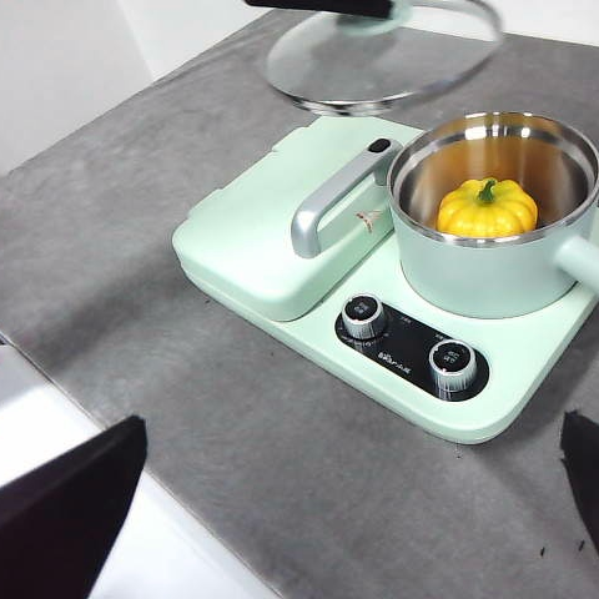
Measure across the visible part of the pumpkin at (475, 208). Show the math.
True size ~ 7.8 cm
Edge pixels: (438, 208), (537, 208)
Apparent size = 537 - 438 = 99 px
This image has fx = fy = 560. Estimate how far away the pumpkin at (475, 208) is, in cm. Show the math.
Depth = focal length * true size / apparent size = 560 * 7.8 / 99 = 44.1 cm
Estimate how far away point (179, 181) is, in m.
0.748
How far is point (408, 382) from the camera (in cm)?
41.5
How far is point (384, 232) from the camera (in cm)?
51.6
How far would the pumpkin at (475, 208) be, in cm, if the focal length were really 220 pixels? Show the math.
Depth = focal length * true size / apparent size = 220 * 7.8 / 99 = 17.3 cm
